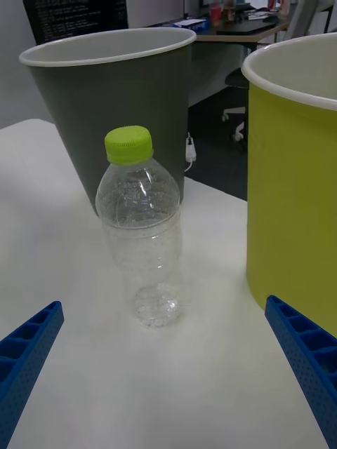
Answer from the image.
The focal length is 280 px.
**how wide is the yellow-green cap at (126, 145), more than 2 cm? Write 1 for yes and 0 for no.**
1

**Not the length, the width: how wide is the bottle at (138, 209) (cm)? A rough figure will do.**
roughly 6 cm

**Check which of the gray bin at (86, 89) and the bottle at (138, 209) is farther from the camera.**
the gray bin

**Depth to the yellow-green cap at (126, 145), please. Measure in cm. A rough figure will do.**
roughly 17 cm

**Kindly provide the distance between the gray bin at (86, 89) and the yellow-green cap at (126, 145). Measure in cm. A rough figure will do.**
roughly 14 cm

